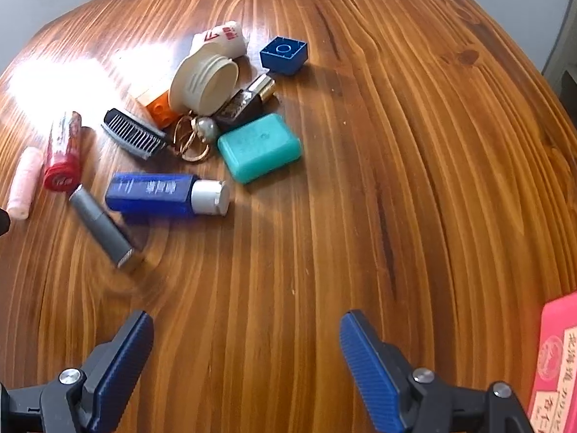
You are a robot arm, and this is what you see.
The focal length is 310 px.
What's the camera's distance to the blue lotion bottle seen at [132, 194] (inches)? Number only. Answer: 7.7
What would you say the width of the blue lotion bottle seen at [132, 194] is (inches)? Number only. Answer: 1.1
